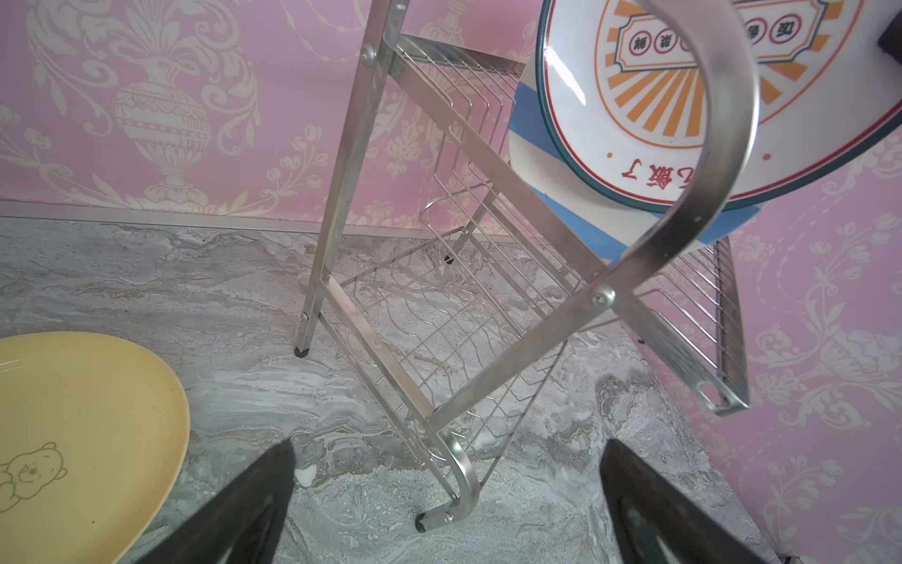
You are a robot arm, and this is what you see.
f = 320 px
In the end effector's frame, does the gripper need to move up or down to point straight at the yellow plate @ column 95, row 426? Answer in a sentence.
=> For pointing at the yellow plate @ column 95, row 426, the required vertical shift in the gripper's own frame is down.
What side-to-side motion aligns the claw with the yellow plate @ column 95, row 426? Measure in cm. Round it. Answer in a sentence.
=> To be in line with the yellow plate @ column 95, row 426, the fingertips should slide 30 centimetres to the left.
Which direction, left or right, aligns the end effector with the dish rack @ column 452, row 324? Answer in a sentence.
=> The lateral correction needed for the dish rack @ column 452, row 324 is to the right.
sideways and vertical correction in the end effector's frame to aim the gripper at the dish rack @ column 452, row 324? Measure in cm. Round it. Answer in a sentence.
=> To center the dish rack @ column 452, row 324 on the tool axis, the gripper moves 1 centimetre to the right and 22 centimetres down.
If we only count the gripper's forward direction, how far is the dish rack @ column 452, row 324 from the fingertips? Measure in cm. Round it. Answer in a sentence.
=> Along the gripper's pointing direction, the dish rack @ column 452, row 324 lies ahead of the fingertips by 38 centimetres.
